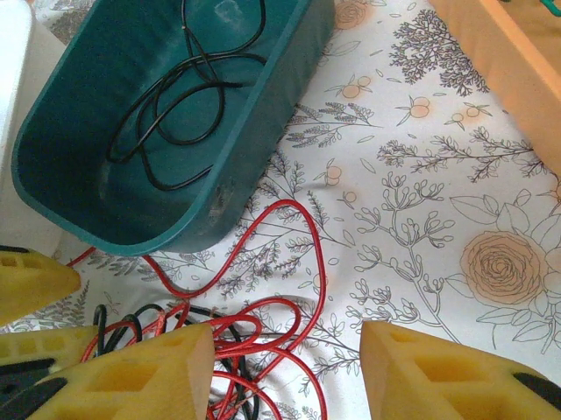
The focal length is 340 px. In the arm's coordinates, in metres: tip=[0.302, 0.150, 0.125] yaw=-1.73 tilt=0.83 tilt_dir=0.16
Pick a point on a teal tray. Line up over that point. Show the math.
Teal tray: at (273, 130)
Going straight down, the gripper lands at: (349, 333)
Offset right in the image ~ -0.034 m
Offset up in the image ~ 0.122 m
Image right, in the arm's axes = (cos(yaw), sin(yaw)) = (cos(-1.73), sin(-1.73)) = (-0.159, -0.987)
Image up, in the arm's axes = (-sin(yaw), cos(yaw)) = (0.987, -0.159)
Move = offset right * image right + offset up * image up = -0.034 * (-0.159, -0.987) + 0.122 * (0.987, -0.159) = (0.126, 0.014) m
Goal = tip + move = (0.302, 0.150) + (0.126, 0.014) = (0.428, 0.164) m
Length of the move = sqrt(0.126**2 + 0.014**2) = 0.127 m
Lined up before the move (within 0.02 m)? 0.127 >= 0.02, so no
